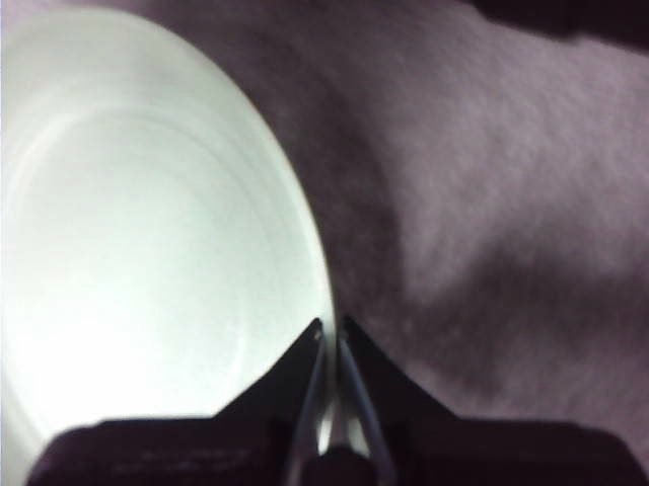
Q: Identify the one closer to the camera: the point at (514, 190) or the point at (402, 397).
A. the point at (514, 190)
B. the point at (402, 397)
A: B.
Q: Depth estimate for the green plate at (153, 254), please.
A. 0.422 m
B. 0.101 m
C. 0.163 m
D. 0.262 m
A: C.
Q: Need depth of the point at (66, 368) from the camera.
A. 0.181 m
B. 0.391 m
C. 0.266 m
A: A.
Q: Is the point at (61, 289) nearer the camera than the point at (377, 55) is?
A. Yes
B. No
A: B.
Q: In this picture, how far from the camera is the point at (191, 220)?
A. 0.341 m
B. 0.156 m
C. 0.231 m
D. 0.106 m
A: B.
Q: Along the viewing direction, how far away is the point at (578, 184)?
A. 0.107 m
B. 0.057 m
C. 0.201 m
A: A.
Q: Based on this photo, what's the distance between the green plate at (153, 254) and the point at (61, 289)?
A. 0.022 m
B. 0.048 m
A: B.
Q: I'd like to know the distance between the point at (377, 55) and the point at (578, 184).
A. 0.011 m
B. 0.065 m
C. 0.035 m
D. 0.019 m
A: B.
